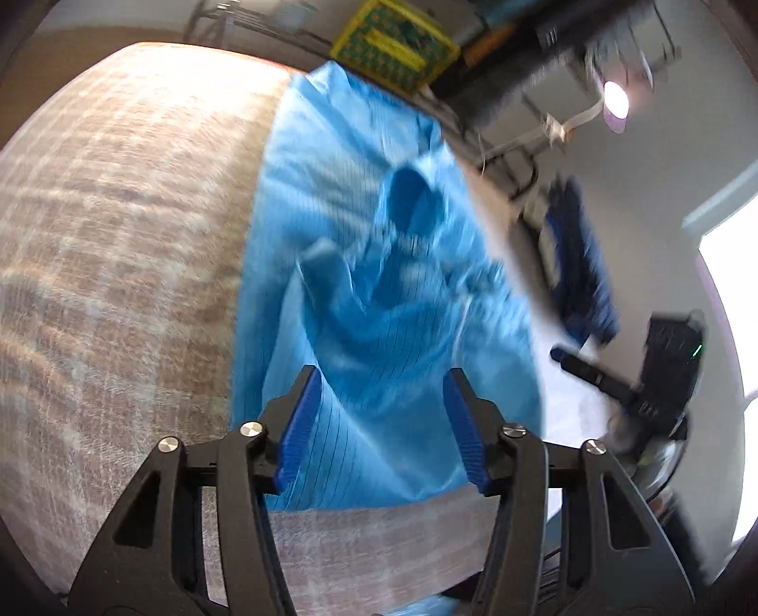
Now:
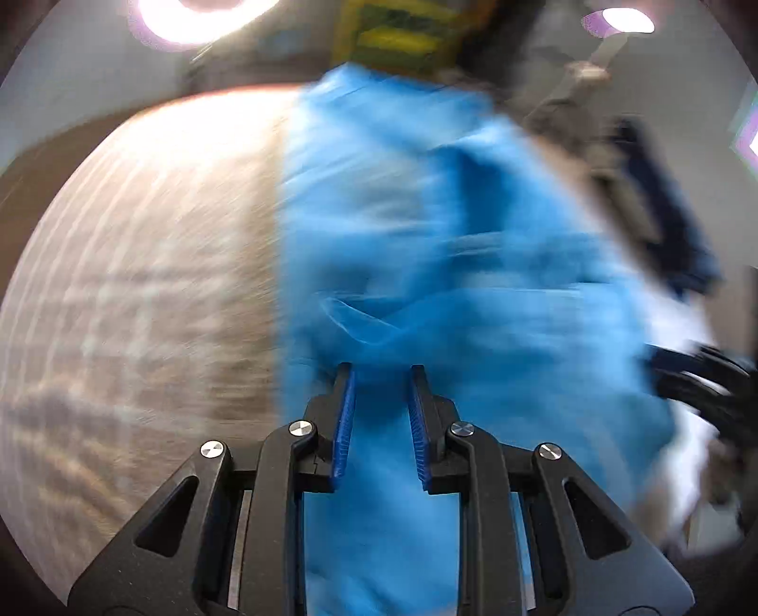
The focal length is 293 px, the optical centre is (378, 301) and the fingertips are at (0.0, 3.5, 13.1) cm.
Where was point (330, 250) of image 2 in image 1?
[292, 217]
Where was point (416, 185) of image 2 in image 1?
[369, 188]
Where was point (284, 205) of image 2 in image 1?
[262, 171]
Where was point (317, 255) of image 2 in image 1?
[281, 217]
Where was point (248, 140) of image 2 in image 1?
[241, 104]
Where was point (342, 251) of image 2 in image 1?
[300, 220]
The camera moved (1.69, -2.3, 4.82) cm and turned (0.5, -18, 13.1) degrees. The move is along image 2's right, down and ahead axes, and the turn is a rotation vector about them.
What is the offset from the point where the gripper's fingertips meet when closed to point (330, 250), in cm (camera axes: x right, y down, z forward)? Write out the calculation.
Match in image 1: (292, 217)
Lens distortion: too large to triangulate
Depth by eye ~ 17.2 cm
Right of the camera = (x - centre x) * depth / focal length = (330 - 378) * 17.2 / 293 = -2.8 cm
Down from the camera = (y - centre y) * depth / focal length = (250 - 301) * 17.2 / 293 = -3.0 cm
Offset = (right, down, depth) - fingertips = (-2.8, -3.0, 17.2) - (0.0, 3.5, 13.1) = (-2.8, -6.5, 4.1) cm
Would closing now pinch that exact spot? no
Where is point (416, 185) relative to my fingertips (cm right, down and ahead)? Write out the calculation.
Match in image 1: (369, 188)
Lens distortion: too large to triangulate
Depth by eye ~ 22.2 cm
Right of the camera ~ 3.0 cm
Down from the camera ~ -9.4 cm
Offset = (right, down, depth) - fingertips = (3.0, -9.4, 22.2) - (0.0, 3.5, 13.1) = (3.0, -12.9, 9.1) cm
Would closing now pinch that exact spot? no
